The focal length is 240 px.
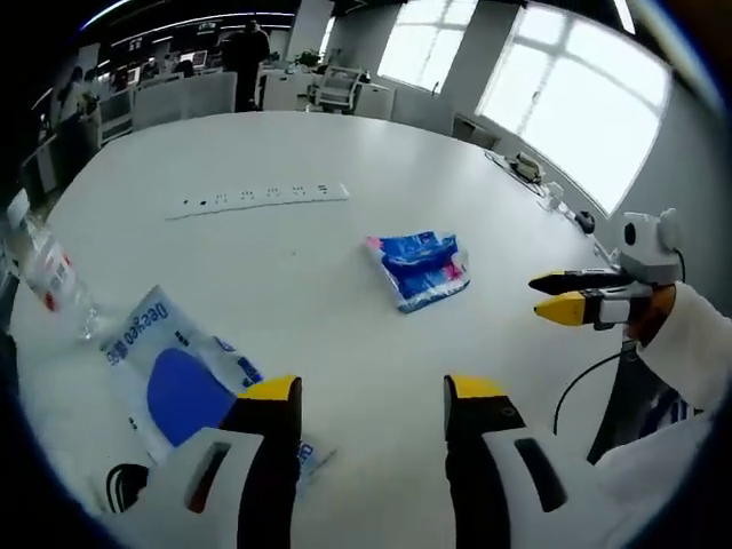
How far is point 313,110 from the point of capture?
2541 mm

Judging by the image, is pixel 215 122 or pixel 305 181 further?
pixel 215 122

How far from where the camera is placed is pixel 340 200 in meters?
0.371

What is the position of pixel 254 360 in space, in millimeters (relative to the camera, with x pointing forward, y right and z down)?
(180, -103, 76)

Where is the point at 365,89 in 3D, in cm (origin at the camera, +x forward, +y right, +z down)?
(242.7, -10.6, -231.5)

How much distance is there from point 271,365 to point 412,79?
3.855 m

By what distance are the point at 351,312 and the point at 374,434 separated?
12.2 centimetres

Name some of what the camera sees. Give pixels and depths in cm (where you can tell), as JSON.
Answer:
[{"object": "standing person", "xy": [246, 56]}, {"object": "white table", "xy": [285, 137], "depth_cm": 49.8}]

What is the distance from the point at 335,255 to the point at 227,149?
38.3 cm

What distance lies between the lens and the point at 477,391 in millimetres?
83

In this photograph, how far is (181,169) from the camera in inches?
12.55

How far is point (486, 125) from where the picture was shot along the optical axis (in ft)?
6.535

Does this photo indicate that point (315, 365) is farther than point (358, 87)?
No

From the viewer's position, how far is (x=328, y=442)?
0.508 ft

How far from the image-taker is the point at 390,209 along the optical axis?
0.395 meters

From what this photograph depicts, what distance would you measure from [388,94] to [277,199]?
127.34 inches

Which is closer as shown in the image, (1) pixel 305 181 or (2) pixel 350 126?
(1) pixel 305 181

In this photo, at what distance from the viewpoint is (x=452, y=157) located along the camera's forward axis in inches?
30.52
